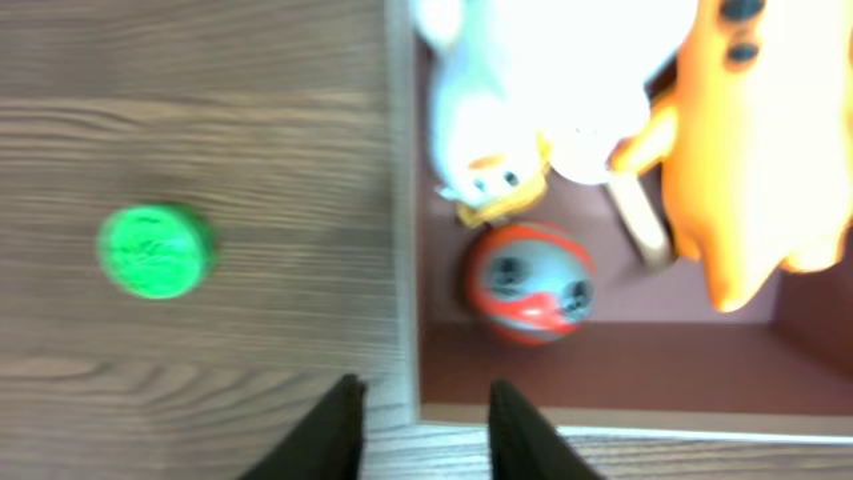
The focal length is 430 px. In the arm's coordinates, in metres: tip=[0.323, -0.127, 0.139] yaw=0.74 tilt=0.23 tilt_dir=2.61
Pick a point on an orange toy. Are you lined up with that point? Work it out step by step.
Orange toy: at (744, 134)
Where the gripper would land: (445, 241)
Error right in the picture ≈ 0.113 m
Error up in the picture ≈ 0.058 m
Picture right, in the arm's axes = (cos(yaw), sin(yaw)) = (cos(0.74), sin(0.74)) = (0.738, 0.674)
Picture up, in the arm's axes = (-sin(yaw), cos(yaw)) = (-0.674, 0.738)
Move = error right × picture right + error up × picture up = 0.113 × (0.738, 0.674) + 0.058 × (-0.674, 0.738) = (0.044, 0.119) m
Target = tip + move = (0.323, -0.127) + (0.044, 0.119) = (0.367, -0.008) m
Distance to move = √(0.044² + 0.119²) = 0.127 m
Lined up (within 0.02 m)? 0.127 ≥ 0.02, so no
